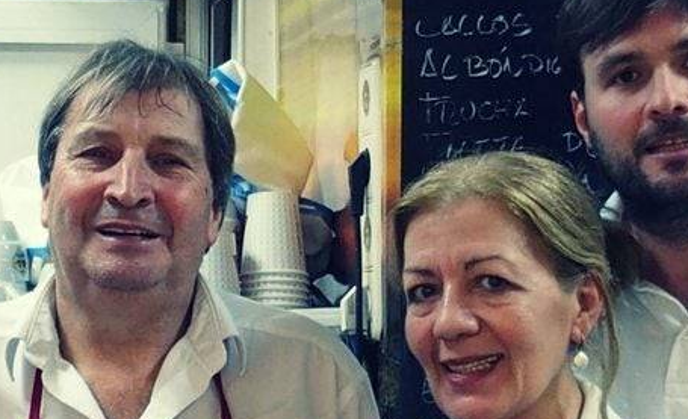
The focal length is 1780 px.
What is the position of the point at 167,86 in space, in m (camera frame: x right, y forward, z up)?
(-0.22, 2.21, 0.15)

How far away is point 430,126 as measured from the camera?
2355 millimetres

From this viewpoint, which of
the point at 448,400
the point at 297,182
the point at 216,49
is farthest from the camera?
the point at 216,49

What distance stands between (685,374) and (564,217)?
291 mm

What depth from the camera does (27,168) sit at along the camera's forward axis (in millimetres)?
3348

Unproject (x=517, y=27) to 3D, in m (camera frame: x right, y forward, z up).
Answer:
(0.23, 2.35, 0.24)

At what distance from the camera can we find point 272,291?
2669 millimetres

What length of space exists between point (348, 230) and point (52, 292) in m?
0.51

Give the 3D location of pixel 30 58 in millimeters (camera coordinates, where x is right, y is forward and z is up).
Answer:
(-685, 3872, 332)

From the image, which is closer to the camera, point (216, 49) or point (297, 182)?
point (297, 182)

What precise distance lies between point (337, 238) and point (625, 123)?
23.2 inches

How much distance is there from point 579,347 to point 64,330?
648 millimetres

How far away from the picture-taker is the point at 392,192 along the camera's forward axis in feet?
7.66

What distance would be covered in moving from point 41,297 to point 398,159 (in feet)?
1.64

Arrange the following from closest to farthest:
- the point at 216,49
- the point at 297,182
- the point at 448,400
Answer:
the point at 448,400, the point at 297,182, the point at 216,49

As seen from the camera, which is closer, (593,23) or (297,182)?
(593,23)

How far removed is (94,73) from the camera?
2217mm

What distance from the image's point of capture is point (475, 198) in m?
2.05

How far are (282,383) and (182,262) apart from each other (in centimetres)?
23

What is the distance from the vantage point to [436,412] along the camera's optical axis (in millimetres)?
2344

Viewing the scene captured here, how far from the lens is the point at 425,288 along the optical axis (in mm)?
2078

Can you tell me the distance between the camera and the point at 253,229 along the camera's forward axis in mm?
2644

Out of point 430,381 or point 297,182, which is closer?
point 430,381
